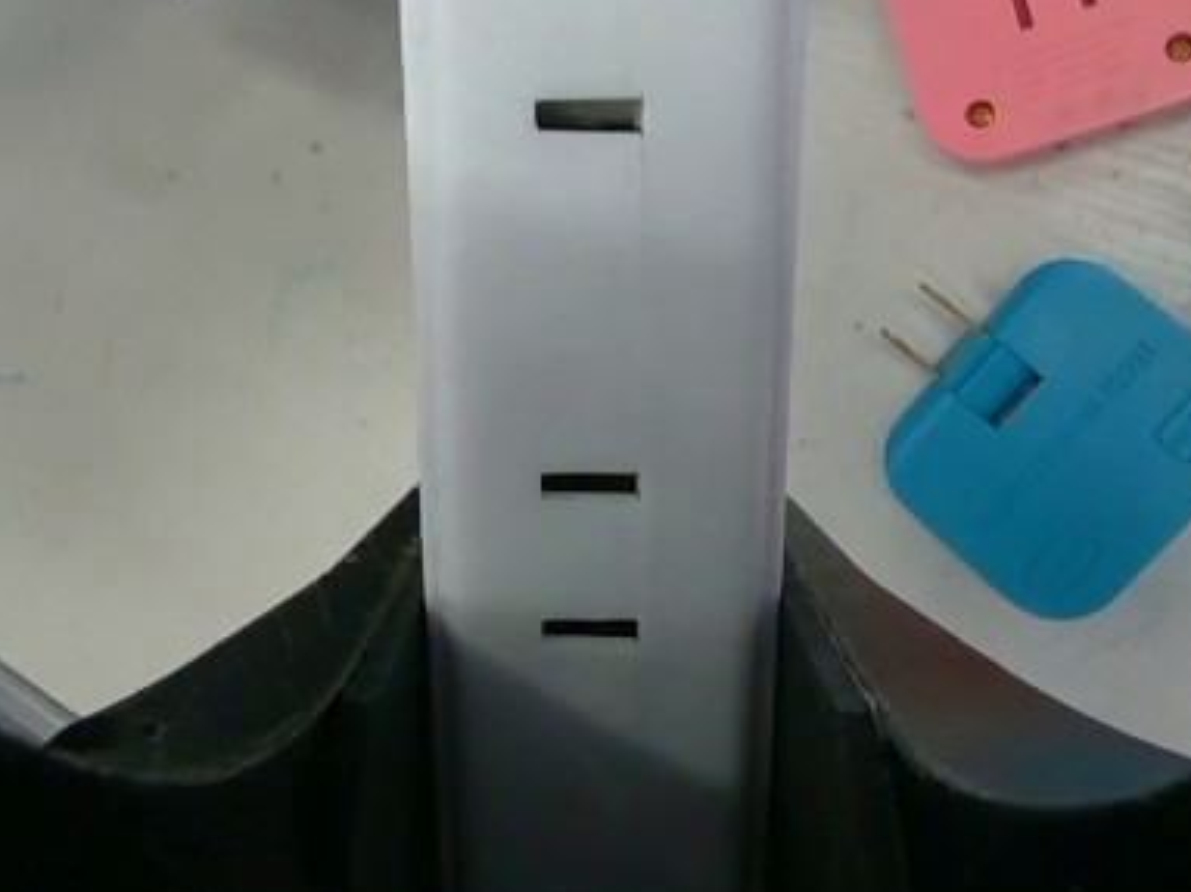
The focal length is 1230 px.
Is the breadth of the blue plug smaller than 3 centimetres?
No.
How far does the camera sit from the pink adapter? (in centimeters) Spell it out.
Twenty-five centimetres.
Give me the depth of the blue plug. (in centimeters) Spell it out.
Twenty-four centimetres.
